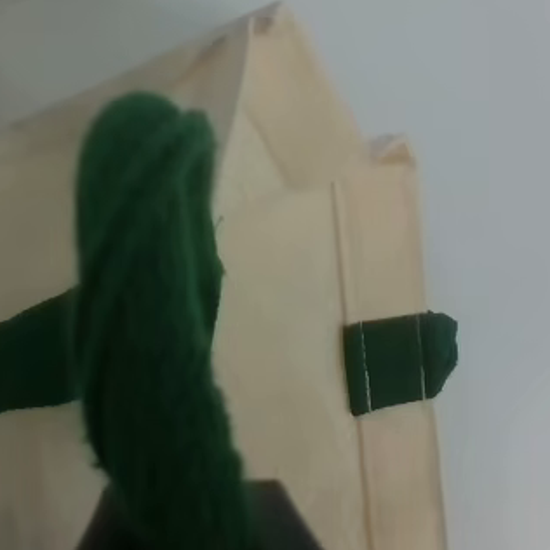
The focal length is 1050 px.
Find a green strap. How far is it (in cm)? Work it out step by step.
Location: (401, 357)
Edges: (395, 316), (409, 400)
Apparent size = √((409 - 395)² + (400 - 316)²) = 85 px
Physical size ≈ 3.7 cm
Depth = focal length · physical size / apparent size = 1050 · 3.7 / 85 = 45.7 cm
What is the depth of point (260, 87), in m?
0.47
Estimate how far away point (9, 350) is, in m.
0.43
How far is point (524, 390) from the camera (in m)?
0.48
